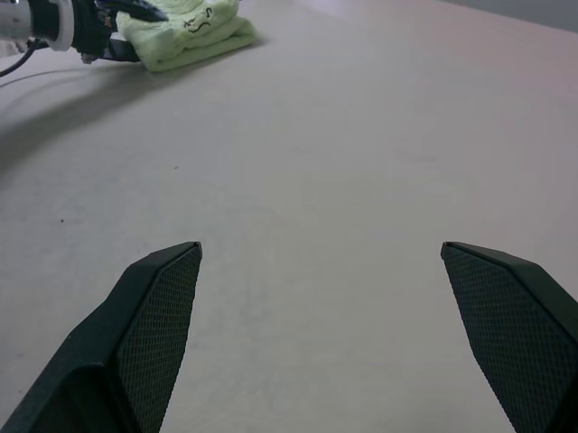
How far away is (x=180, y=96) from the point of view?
15.38 inches

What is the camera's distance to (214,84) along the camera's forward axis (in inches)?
16.05

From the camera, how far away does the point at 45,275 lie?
223 mm

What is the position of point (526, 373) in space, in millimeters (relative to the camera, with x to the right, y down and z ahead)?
(47, 30, 68)

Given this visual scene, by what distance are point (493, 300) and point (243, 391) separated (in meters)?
0.12

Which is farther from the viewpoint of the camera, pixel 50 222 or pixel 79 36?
pixel 79 36

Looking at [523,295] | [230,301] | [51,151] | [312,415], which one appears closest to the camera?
[523,295]

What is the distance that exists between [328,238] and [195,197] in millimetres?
106

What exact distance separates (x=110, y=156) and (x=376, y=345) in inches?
10.61

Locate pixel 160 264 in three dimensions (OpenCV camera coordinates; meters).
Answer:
(-0.027, 0.010, 0.077)

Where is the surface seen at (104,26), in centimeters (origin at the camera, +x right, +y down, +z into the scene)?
(-20.1, -21.2, 39.1)

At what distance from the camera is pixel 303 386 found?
0.16 meters

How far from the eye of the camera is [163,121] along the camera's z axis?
352 mm

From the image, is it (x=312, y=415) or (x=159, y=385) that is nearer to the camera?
(x=159, y=385)

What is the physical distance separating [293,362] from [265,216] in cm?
10.2

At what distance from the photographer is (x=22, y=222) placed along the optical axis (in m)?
0.26

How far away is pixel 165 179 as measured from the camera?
0.28 m

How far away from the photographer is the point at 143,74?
437 millimetres

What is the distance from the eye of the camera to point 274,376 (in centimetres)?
16.7

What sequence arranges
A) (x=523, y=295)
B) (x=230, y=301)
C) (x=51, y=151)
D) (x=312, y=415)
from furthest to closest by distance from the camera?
(x=51, y=151)
(x=230, y=301)
(x=312, y=415)
(x=523, y=295)

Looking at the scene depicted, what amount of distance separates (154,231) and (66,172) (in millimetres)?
121

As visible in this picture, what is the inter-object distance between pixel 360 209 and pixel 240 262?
0.09 m

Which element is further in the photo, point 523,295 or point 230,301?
point 230,301
